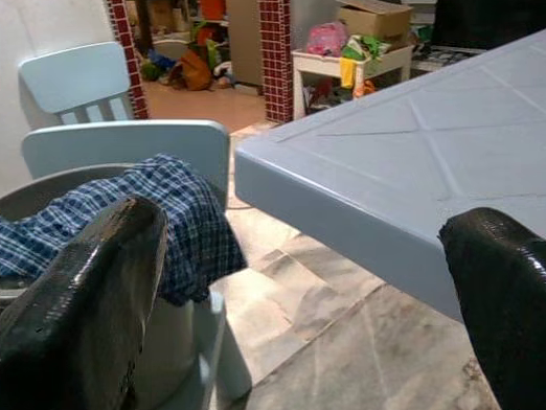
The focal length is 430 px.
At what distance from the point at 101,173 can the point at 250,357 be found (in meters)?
0.601

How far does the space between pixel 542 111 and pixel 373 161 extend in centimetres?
19.3

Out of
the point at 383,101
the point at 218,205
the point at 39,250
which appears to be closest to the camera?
the point at 383,101

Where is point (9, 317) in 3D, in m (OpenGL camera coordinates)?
(-0.038, -0.016, -0.060)

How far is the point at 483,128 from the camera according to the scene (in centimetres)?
32.9

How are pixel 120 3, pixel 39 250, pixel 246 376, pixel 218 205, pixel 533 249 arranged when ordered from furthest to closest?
pixel 120 3 > pixel 246 376 > pixel 218 205 > pixel 39 250 > pixel 533 249

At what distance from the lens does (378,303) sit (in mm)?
1164

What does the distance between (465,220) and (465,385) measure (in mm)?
1006

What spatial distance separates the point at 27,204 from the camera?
2.066 feet

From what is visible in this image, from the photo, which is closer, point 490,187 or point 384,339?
point 490,187

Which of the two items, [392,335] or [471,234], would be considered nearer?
[471,234]

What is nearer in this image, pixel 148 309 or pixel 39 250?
pixel 148 309

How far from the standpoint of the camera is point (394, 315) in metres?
1.124

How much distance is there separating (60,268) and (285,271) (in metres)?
1.252

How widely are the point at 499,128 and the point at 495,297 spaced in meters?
0.290

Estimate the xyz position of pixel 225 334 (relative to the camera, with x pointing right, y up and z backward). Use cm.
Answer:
(-9.6, -25.7, -84.7)

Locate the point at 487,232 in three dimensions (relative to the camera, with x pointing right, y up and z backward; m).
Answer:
(0.044, -0.006, -0.088)

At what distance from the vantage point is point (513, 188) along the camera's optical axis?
0.800ft

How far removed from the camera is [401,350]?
1.025 meters

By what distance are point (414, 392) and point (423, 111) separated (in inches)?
30.27

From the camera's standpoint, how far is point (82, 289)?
0.064m

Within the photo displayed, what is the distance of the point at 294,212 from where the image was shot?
0.270 metres

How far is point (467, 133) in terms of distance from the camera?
318 millimetres
